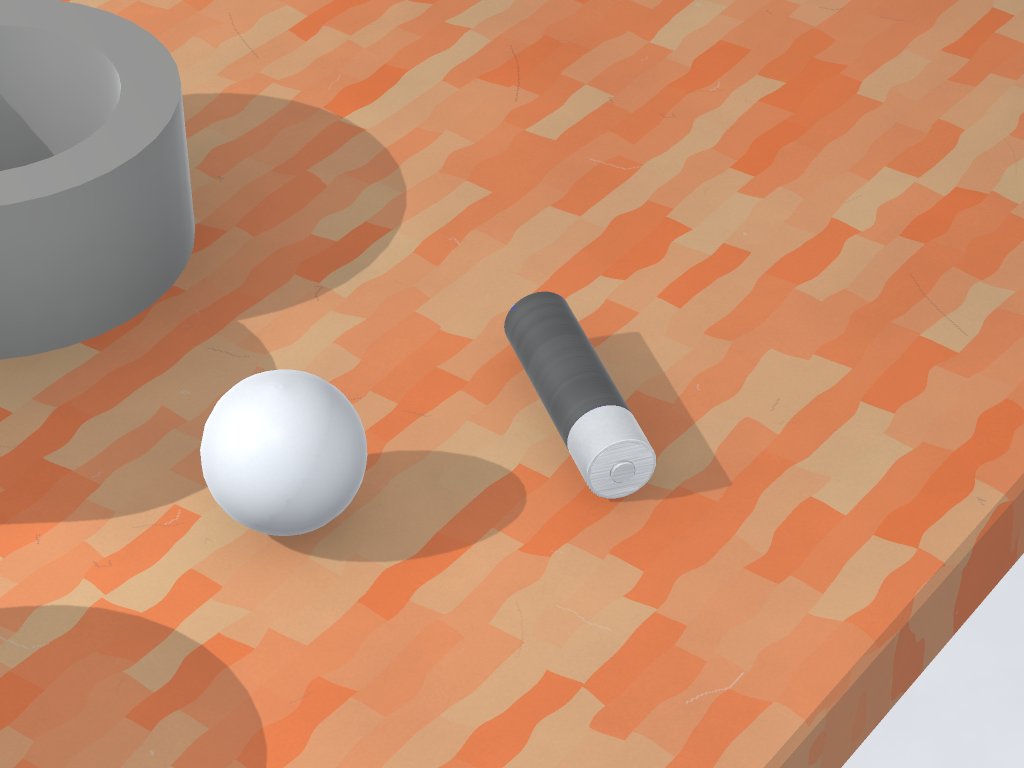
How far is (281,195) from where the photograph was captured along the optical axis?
0.744 metres

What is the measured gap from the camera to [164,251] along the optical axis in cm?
70.0

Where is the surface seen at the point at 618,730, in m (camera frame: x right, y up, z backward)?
(0.024, -0.077, -0.575)

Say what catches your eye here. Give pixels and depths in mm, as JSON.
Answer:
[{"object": "ball", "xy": [283, 452], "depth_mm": 601}]

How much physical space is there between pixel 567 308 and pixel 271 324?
0.082 m

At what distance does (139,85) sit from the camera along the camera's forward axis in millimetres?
700

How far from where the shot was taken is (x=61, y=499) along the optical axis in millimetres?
639

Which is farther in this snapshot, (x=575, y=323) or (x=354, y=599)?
(x=575, y=323)

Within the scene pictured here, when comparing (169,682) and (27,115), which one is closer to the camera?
(169,682)

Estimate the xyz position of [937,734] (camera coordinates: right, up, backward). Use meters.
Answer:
(0.283, -0.233, -1.722)

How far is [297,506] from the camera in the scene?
60.6 centimetres

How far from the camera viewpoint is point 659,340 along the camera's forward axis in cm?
68.9

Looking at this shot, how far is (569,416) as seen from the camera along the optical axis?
64.0 cm

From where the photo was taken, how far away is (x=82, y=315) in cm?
68.5

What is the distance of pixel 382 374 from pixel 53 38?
142 millimetres

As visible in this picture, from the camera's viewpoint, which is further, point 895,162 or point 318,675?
point 895,162

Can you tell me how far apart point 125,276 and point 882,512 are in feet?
0.688

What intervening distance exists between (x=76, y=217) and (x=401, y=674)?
15.9 centimetres
